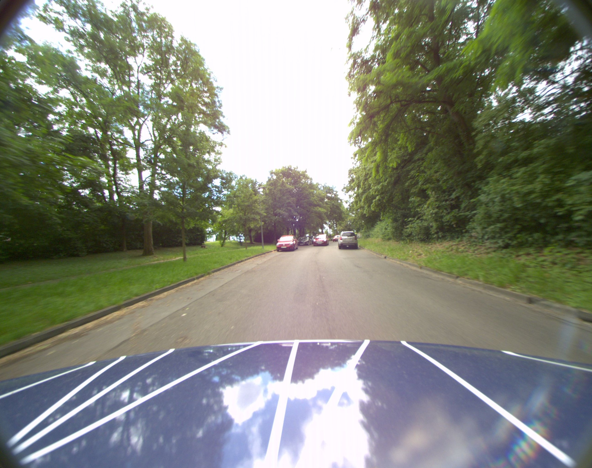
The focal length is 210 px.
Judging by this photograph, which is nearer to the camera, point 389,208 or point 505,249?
point 505,249

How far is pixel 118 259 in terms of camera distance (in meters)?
14.6

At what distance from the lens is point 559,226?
5.41 meters

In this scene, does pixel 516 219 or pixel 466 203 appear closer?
pixel 516 219

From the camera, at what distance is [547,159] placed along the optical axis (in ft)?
16.9

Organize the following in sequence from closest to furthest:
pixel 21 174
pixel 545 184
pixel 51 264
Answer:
pixel 21 174 < pixel 545 184 < pixel 51 264

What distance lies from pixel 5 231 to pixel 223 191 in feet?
35.1

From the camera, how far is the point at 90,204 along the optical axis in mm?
14502

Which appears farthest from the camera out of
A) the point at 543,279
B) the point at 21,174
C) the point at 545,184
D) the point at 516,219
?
the point at 516,219

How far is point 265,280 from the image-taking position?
7.86m

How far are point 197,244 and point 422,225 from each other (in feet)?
83.1

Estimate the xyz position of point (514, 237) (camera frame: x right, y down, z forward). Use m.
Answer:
(6.61, 0.04, 6.34)

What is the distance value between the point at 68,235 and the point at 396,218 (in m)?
21.6

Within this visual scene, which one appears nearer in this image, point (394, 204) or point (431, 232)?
point (431, 232)

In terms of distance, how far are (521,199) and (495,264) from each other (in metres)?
1.88

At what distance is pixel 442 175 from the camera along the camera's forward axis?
10284mm

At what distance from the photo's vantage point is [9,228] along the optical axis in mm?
10477

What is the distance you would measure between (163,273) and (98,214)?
35.7ft

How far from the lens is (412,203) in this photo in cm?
1331

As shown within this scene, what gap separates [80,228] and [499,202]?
21247 mm

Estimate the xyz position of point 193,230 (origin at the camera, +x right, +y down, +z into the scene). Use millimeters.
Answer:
(-12523, -644, 25036)

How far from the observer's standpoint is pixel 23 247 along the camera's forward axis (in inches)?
422

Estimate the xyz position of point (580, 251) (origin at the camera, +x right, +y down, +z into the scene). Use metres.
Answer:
(6.88, 0.37, 5.05)
